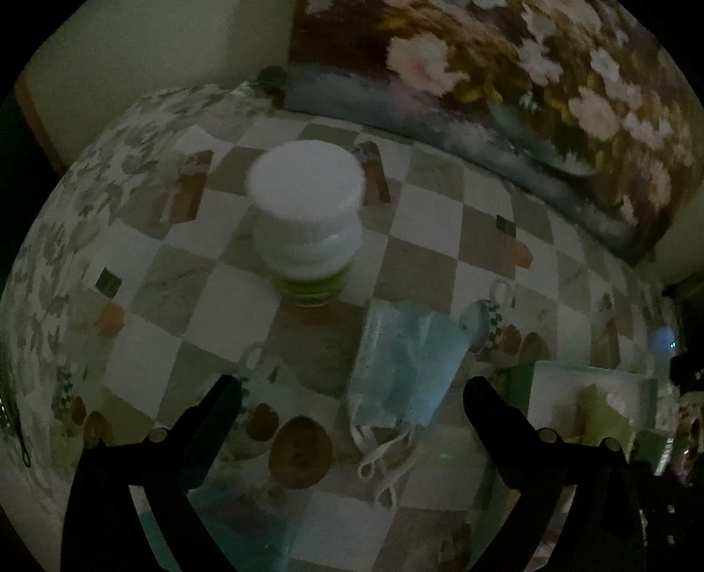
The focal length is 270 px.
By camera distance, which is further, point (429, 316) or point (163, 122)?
point (163, 122)

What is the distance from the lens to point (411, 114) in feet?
0.781

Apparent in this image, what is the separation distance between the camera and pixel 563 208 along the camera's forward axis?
0.832 ft

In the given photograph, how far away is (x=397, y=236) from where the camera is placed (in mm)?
212

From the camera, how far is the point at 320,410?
16.3cm

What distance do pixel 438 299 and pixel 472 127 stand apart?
0.201 metres

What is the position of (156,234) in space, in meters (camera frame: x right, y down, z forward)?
(-0.168, -0.058, 0.185)

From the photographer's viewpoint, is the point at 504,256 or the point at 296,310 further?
the point at 504,256

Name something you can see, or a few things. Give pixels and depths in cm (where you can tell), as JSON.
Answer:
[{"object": "flower painting", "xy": [506, 88]}, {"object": "checked tablecloth", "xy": [211, 308], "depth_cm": 17.6}, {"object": "crumpled blue face mask", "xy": [405, 361], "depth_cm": 15.8}]

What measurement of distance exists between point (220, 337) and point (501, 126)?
0.334 meters

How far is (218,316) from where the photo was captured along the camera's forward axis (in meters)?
0.175

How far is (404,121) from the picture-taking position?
0.247 m

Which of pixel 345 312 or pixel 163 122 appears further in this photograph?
pixel 163 122

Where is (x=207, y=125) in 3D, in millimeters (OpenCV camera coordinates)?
(-157, -193, 217)

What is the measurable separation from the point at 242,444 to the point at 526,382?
0.198m

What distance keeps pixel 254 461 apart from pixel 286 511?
41mm

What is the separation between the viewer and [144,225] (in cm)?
18.1

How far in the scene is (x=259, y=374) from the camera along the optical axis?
166 millimetres
